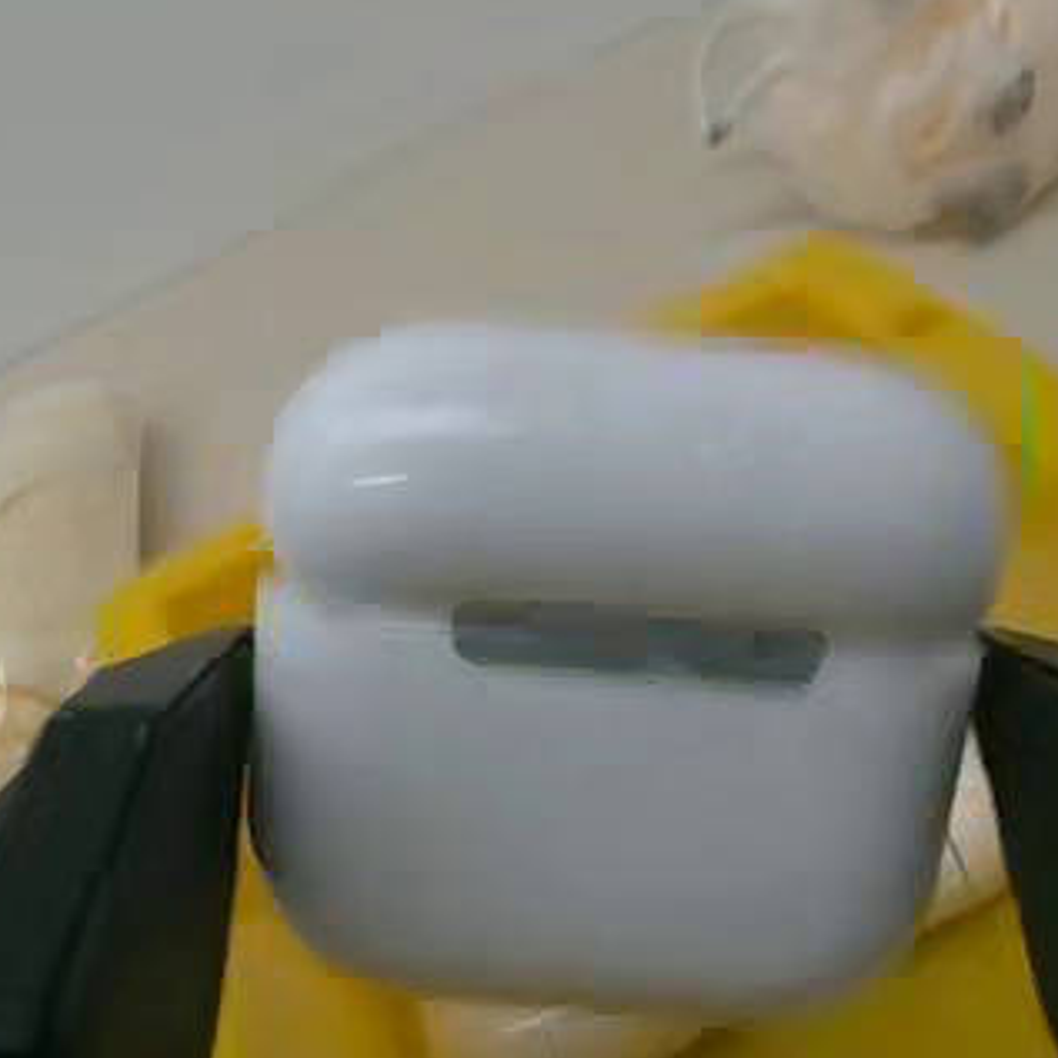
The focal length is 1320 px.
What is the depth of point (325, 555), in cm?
8.5
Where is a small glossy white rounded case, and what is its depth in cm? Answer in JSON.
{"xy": [625, 605], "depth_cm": 8.6}
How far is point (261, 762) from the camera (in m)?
0.092
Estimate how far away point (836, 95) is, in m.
0.304
